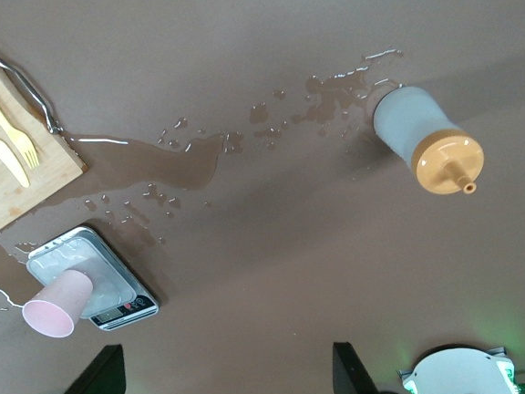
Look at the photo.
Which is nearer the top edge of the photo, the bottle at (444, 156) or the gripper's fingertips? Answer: The bottle at (444, 156) is closer to the top edge than the gripper's fingertips.
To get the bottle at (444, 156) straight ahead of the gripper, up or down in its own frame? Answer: Move up.
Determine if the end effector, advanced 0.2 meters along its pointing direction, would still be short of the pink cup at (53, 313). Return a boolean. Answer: true
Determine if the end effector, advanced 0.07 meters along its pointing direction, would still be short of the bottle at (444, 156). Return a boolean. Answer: true
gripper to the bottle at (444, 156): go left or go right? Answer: Should be right.
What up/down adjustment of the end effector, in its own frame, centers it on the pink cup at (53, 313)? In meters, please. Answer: It's 0.114 meters down in the gripper's frame.
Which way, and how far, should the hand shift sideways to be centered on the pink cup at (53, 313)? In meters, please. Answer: Should be 0.273 meters to the left.
